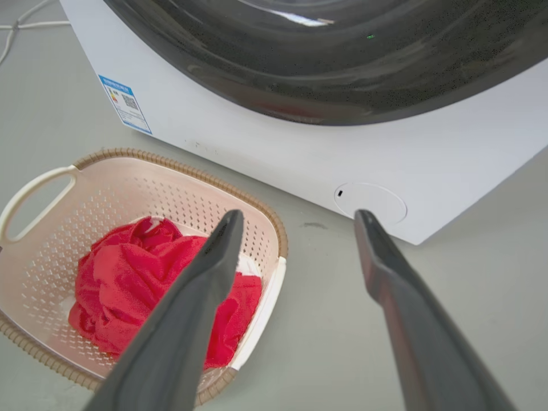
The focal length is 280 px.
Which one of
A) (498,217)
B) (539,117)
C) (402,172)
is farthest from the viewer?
(498,217)

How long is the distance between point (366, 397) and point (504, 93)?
39.7 centimetres

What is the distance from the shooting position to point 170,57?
335 millimetres

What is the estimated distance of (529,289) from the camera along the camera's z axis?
1.505 feet

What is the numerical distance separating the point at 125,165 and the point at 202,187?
0.11 m

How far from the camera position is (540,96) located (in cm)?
22.0

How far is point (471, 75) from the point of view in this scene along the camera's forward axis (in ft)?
0.66

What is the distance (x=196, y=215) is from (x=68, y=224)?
6.48 inches

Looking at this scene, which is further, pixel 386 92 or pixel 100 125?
pixel 100 125

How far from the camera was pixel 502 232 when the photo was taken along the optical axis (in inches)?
20.40

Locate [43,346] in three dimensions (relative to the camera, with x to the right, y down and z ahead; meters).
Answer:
(-0.209, 0.128, 0.263)

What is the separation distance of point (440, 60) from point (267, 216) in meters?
0.24

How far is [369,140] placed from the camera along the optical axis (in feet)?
1.11

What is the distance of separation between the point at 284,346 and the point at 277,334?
0.02 metres

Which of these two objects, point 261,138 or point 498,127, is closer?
point 498,127

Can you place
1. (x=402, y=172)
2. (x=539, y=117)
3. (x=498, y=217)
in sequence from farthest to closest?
(x=498, y=217), (x=402, y=172), (x=539, y=117)

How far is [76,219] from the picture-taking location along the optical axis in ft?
1.30

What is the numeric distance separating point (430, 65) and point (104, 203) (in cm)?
44.0

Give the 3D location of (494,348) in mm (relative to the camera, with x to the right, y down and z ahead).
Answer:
(341, 223, 407)

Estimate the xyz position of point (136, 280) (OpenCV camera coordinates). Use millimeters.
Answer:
(-169, 93, 361)

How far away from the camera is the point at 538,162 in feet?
2.04

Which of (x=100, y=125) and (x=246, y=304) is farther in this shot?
(x=100, y=125)

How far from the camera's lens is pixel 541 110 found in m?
0.23
